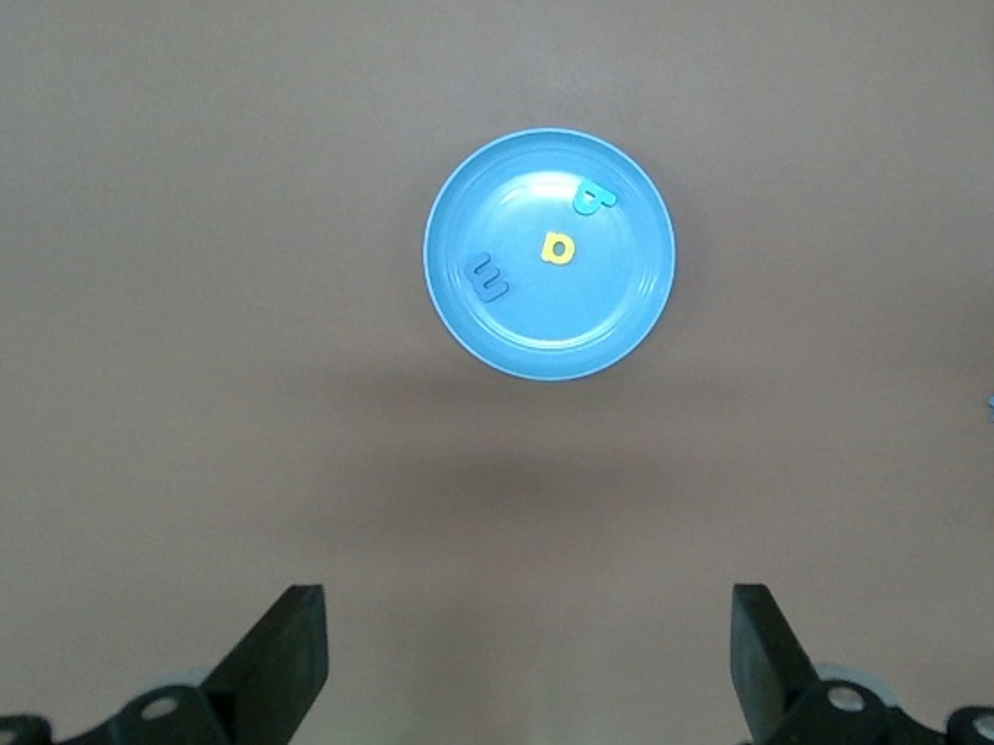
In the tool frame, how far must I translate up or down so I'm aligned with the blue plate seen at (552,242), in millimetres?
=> 106 mm up
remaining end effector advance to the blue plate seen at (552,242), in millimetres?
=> around 399 mm
